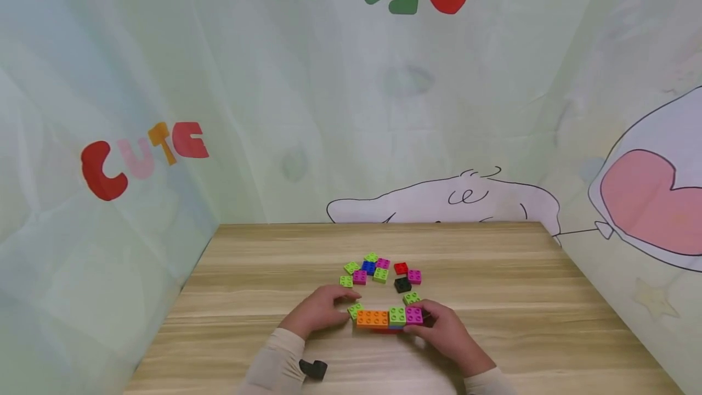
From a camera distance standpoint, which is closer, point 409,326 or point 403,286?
point 409,326

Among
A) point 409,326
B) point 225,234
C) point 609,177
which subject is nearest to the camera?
point 409,326

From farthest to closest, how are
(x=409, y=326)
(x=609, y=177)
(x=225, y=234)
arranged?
1. (x=225, y=234)
2. (x=609, y=177)
3. (x=409, y=326)

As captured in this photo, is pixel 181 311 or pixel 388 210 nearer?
pixel 181 311

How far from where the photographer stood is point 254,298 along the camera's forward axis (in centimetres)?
60.0

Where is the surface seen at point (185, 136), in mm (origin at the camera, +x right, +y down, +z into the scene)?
(-391, -151, 596)

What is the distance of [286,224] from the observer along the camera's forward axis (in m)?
0.798

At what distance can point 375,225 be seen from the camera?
81.4cm

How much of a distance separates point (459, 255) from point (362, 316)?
0.329 m

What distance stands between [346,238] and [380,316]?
280mm

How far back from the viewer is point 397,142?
0.651 m

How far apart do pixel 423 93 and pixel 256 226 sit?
0.594 m

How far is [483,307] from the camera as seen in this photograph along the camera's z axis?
60.3 cm

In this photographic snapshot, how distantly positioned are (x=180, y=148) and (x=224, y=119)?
0.122 metres

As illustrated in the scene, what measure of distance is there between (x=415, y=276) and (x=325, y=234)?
28.4 cm

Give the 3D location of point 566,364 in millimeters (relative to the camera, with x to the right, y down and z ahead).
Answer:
(389, 350, 508)

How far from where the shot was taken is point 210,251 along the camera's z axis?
0.701 metres

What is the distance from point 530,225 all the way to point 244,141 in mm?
853

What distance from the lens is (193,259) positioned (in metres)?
0.662

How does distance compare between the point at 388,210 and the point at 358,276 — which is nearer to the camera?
the point at 358,276

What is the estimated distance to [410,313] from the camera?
0.527 metres

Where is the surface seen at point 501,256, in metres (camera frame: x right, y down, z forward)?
(0.377, 0.176, 0.721)

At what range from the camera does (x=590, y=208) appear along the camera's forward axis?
634 mm
